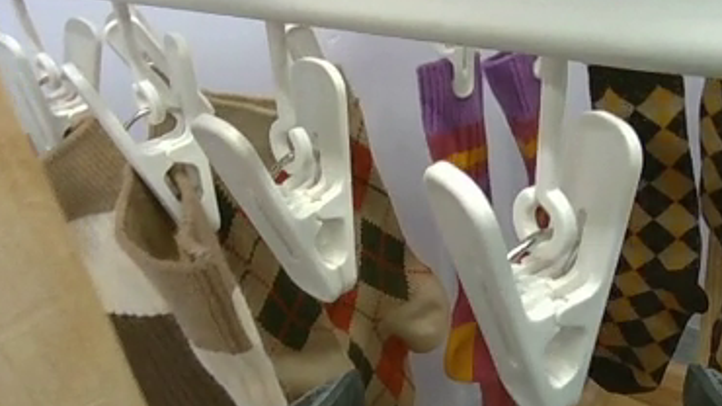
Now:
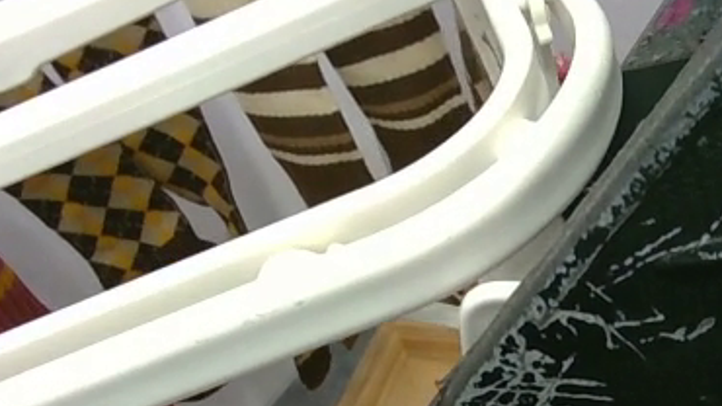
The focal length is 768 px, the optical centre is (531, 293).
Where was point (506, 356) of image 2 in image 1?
moved
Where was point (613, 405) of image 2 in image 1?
moved
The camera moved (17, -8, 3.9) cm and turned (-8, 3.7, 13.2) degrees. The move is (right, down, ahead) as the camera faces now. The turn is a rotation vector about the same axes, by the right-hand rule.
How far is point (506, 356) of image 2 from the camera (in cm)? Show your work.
Match in image 1: it moved, so can't triangulate
Depth by eye ≈ 9.0 cm
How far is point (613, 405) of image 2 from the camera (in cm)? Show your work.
Match in image 1: it moved, so can't triangulate
Depth by eye ≈ 9.1 cm
